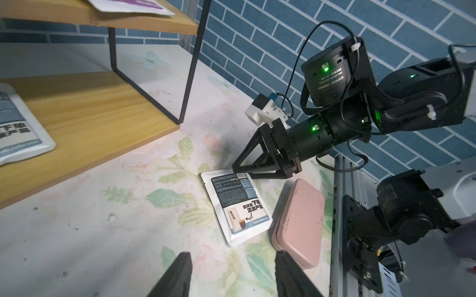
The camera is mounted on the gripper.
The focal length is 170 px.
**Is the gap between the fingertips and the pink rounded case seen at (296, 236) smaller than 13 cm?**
No.

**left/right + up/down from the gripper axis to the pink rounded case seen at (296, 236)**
Right by 9.8 cm, then down by 12.8 cm.

